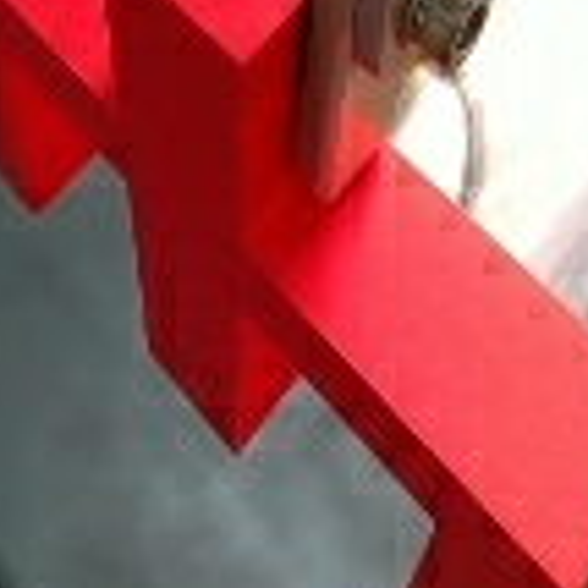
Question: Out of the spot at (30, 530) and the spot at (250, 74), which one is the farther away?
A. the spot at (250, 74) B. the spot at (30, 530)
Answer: B

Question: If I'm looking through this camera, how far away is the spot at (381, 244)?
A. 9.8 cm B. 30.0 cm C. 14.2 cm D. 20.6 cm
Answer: C

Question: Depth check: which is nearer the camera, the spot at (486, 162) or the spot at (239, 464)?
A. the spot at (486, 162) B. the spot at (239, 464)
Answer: B

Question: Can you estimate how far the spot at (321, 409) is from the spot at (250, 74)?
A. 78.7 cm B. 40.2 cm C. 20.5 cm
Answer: B

